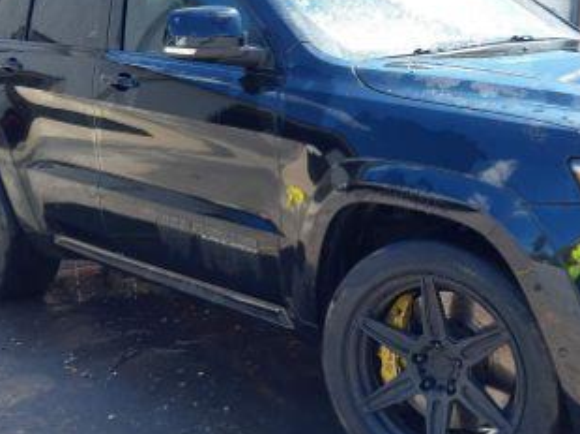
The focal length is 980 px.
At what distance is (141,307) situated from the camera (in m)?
4.98

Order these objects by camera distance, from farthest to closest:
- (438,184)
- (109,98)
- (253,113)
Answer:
(109,98)
(253,113)
(438,184)

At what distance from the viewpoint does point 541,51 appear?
358 cm

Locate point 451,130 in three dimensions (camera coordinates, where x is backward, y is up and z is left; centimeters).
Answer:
(-282, 25, -47)

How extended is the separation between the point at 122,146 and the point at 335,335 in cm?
133

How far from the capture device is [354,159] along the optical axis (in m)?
3.05

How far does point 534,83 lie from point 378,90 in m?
0.49

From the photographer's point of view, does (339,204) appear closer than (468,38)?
Yes

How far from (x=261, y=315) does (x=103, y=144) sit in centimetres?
106

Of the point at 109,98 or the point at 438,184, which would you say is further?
the point at 109,98

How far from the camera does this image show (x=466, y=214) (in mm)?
2752

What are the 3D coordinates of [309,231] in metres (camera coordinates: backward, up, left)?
(-3.25, -0.05, -0.07)

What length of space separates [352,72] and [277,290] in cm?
82

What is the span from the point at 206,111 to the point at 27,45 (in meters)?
1.40

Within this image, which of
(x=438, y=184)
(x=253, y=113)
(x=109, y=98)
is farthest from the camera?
(x=109, y=98)

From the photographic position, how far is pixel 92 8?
4.28 meters

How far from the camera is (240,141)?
347cm

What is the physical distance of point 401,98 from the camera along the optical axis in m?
3.00

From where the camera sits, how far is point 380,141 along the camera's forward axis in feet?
9.78

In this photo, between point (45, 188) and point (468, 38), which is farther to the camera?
point (45, 188)

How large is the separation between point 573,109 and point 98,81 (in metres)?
2.12

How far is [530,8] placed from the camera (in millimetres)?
4273

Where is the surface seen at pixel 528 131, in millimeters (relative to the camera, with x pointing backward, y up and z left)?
(-2676, 238, -665)
